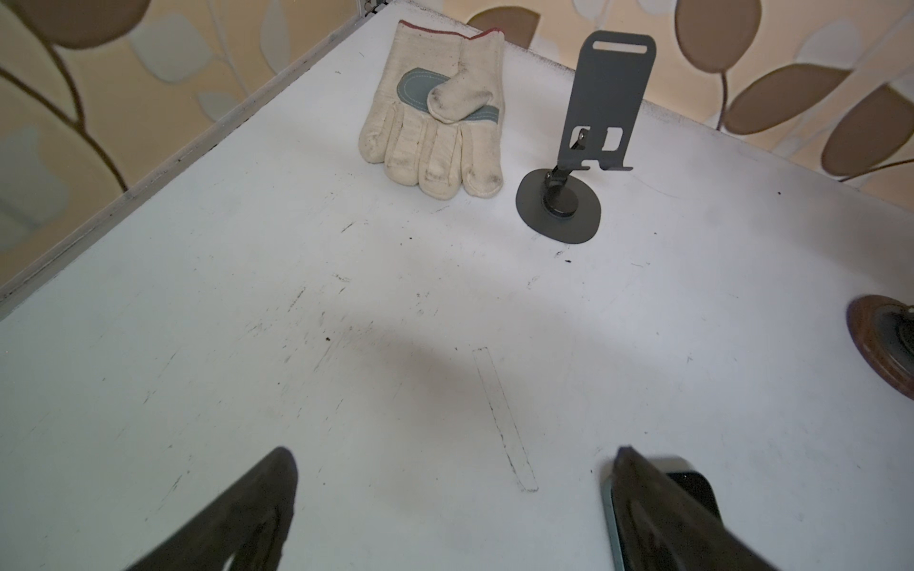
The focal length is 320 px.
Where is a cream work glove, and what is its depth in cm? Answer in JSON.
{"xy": [423, 149], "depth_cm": 28.9}
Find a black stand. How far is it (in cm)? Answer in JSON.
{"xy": [557, 201], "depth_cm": 29.9}
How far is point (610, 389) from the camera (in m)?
0.231
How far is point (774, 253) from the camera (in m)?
0.313
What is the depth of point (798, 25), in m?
0.328
